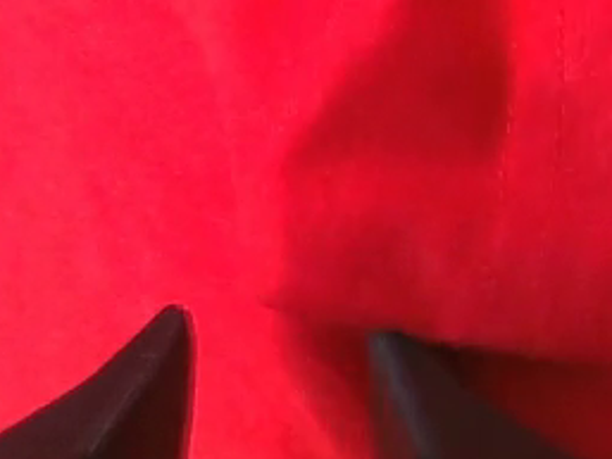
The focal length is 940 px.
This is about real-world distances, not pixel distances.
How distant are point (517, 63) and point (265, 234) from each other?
0.04 meters

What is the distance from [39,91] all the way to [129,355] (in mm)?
92

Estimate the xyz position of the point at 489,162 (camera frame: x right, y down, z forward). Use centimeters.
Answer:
(2.4, -0.9, 12.2)

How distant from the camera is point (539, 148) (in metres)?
0.12

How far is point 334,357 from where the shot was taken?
157 millimetres

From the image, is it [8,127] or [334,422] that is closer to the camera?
[334,422]

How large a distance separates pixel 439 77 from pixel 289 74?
2.0 centimetres

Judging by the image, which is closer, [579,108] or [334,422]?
[579,108]

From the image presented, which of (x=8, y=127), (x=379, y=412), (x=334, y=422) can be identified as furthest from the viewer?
(x=8, y=127)

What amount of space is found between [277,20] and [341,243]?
0.03 meters

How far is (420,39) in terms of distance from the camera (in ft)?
0.38

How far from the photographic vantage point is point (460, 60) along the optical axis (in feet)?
0.39

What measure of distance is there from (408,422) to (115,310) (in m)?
0.10

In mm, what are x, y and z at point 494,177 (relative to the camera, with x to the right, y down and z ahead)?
(25, -7, 122)

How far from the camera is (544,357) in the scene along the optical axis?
12.9 centimetres

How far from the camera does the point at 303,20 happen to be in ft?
0.40

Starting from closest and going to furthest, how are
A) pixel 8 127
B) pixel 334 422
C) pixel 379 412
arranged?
pixel 379 412, pixel 334 422, pixel 8 127

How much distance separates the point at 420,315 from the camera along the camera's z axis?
0.12 metres

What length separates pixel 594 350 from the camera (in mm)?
121

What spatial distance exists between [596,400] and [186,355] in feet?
0.20

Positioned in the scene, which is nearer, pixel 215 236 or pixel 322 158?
pixel 322 158

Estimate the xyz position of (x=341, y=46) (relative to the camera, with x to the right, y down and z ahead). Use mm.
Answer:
(5, -23, 119)

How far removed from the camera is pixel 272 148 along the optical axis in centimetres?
12.4
